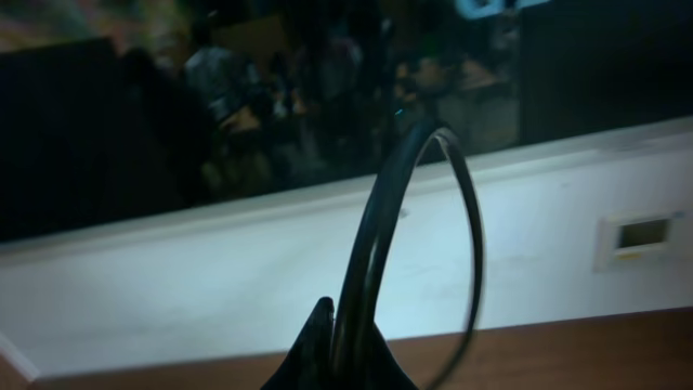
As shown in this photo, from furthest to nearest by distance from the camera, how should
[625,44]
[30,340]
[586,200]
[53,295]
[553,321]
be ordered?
[30,340] > [53,295] > [553,321] > [586,200] > [625,44]

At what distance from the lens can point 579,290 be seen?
69.8cm

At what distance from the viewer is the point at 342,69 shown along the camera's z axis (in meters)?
0.574

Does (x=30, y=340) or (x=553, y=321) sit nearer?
(x=553, y=321)

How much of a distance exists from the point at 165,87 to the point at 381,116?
0.379 metres

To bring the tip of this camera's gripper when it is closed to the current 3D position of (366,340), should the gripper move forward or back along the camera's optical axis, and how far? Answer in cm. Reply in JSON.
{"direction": "back", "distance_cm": 2.6}

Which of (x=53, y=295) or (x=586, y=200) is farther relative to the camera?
(x=53, y=295)

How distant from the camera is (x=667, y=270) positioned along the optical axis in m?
0.661

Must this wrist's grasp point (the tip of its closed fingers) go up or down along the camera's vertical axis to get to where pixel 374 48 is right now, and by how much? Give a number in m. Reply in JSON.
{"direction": "up", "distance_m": 0.264}

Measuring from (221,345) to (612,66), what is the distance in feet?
3.136

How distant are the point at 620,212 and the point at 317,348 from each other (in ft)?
2.383

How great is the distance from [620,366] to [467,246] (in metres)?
0.350

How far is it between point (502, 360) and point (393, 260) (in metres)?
0.300

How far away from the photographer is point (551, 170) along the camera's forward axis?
0.582 meters

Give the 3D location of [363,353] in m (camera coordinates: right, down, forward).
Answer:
(0.004, 0.030, 0.065)

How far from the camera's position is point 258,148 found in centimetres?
65.0

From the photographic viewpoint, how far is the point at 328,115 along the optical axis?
0.612 meters

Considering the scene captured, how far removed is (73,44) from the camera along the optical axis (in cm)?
58.0

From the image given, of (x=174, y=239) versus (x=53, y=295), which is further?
(x=53, y=295)

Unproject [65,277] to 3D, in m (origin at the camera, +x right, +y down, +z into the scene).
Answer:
(-0.609, 0.185, 0.762)

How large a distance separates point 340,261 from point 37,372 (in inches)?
35.99

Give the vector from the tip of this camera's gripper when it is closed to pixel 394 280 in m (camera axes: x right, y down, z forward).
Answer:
(0.103, 0.140, 0.615)

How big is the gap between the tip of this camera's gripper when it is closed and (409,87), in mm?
540

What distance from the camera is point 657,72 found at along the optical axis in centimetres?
54.3

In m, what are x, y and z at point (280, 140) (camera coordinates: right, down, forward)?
(-0.114, -0.096, 0.639)

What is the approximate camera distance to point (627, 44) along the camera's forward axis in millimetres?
528

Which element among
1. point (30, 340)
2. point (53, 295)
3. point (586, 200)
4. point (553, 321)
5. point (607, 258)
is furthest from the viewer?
point (30, 340)
